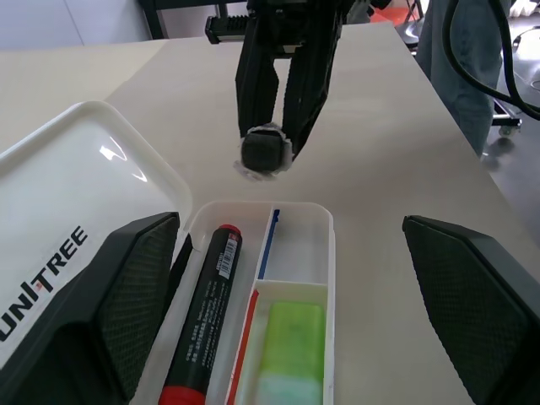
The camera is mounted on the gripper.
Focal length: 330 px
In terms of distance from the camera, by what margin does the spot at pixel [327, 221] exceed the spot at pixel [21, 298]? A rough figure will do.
8 cm
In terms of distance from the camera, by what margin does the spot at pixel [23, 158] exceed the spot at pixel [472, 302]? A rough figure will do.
7 cm
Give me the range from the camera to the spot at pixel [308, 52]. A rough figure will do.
16 cm
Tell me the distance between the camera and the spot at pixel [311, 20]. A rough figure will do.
15 cm
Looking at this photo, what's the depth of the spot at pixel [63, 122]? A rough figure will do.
16 cm
